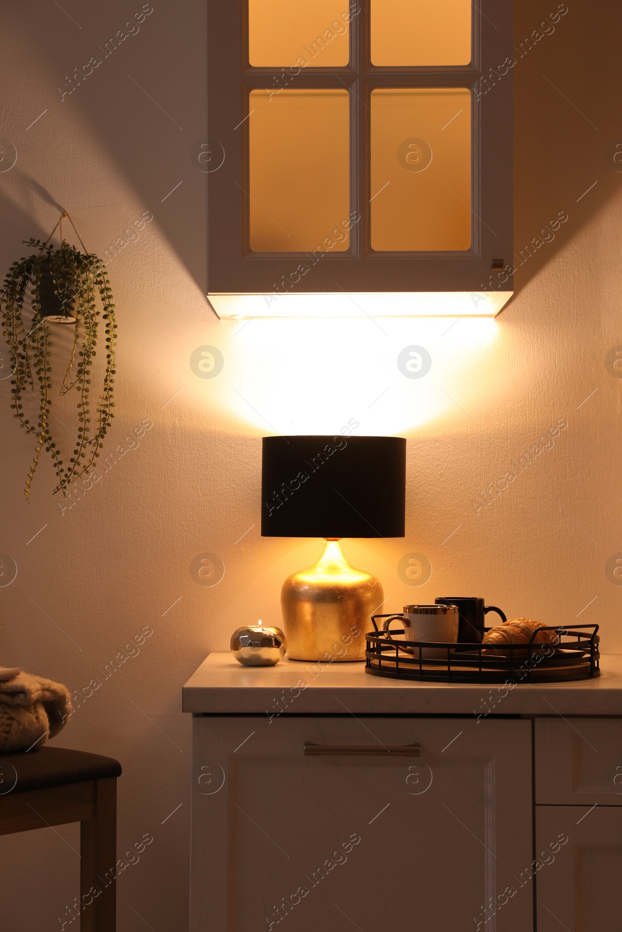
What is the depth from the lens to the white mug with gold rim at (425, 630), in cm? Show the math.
Edge pixels: (383, 628), (458, 628)
True size parallel to the image plane: about 15.4 cm
Size in pixels = 458 - 383 = 75 px
Focal length: about 720 px
Distance = focal length * true size / size in pixels = 720 * 15.4 / 75 = 147.8 cm
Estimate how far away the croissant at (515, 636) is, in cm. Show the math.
Edge pixels: (481, 642), (558, 635)
True size parallel to the image plane: about 15.3 cm
Size in pixels = sqrt((558 - 481)^2 + (642 - 635)^2) = 77 px
Distance = focal length * true size / size in pixels = 720 * 15.3 / 77 = 143.1 cm
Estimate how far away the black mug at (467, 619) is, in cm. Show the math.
Edge pixels: (435, 599), (506, 620)
True size parallel to the image plane: about 16.0 cm
Size in pixels = sqrt((506 - 435)^2 + (620 - 599)^2) = 74 px
Distance = focal length * true size / size in pixels = 720 * 16.0 / 74 = 155.7 cm
